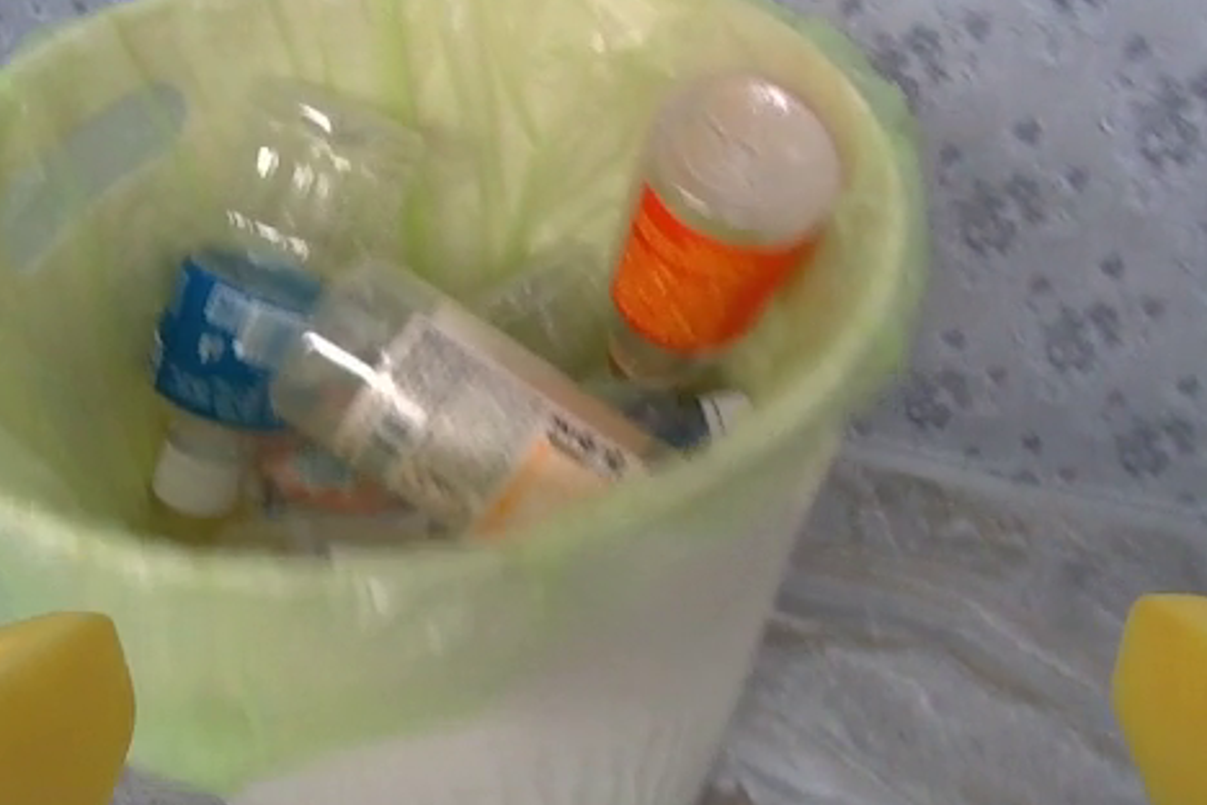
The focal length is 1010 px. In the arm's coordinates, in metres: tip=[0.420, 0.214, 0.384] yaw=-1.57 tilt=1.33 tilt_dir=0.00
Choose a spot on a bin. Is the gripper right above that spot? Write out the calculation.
Bin: pixel (560, 556)
Going straight down, the gripper lands: below the picture
Error right in the picture ≈ -0.010 m
Error up in the picture ≈ 0.059 m
Picture right, in the arm's axes = (cos(yaw), sin(yaw)) = (cos(-1.57), sin(-1.57)) = (0.001, -1.000)
Picture up, in the arm's axes = (-sin(yaw), cos(yaw)) = (1.000, 0.001)
Move = error right × picture right + error up × picture up = -0.010 × (0.001, -1.000) + 0.059 × (1.000, 0.001) = (0.059, 0.010) m
Goal = tip + move = (0.420, 0.214) + (0.059, 0.010) = (0.479, 0.224) m
Distance to move = √(0.059² + 0.010²) = 0.060 m
Lined up (within 0.02 m)? 0.060 ≥ 0.02, so no
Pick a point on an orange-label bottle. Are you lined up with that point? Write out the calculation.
Orange-label bottle: pixel (718, 233)
Going straight down, the gripper lands: below the picture
Error right in the picture ≈ 0.028 m
Error up in the picture ≈ 0.170 m
Picture right, in the arm's axes = (cos(yaw), sin(yaw)) = (cos(-1.57), sin(-1.57)) = (0.001, -1.000)
Picture up, in the arm's axes = (-sin(yaw), cos(yaw)) = (1.000, 0.001)
Move = error right × picture right + error up × picture up = 0.028 × (0.001, -1.000) + 0.170 × (1.000, 0.001) = (0.170, -0.028) m
Goal = tip + move = (0.420, 0.214) + (0.170, -0.028) = (0.590, 0.186) m
Distance to move = √(0.170² + (-0.028)²) = 0.172 m
Lined up (within 0.02 m)? 0.172 ≥ 0.02, so no
